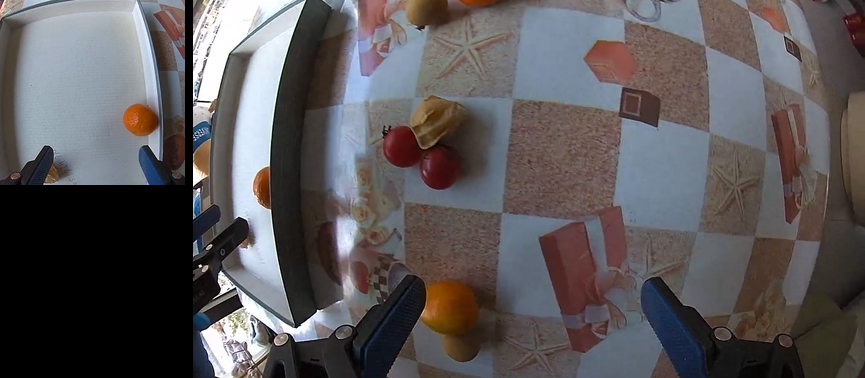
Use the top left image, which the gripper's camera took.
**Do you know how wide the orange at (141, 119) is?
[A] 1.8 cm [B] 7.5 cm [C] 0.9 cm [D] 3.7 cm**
D

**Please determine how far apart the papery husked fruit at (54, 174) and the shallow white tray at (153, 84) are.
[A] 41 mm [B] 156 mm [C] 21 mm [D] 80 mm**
B

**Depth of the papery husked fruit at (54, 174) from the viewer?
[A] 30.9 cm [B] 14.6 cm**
B

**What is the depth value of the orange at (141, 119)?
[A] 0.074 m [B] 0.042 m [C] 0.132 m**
C

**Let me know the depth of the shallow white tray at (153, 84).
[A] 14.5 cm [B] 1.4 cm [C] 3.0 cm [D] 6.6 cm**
A

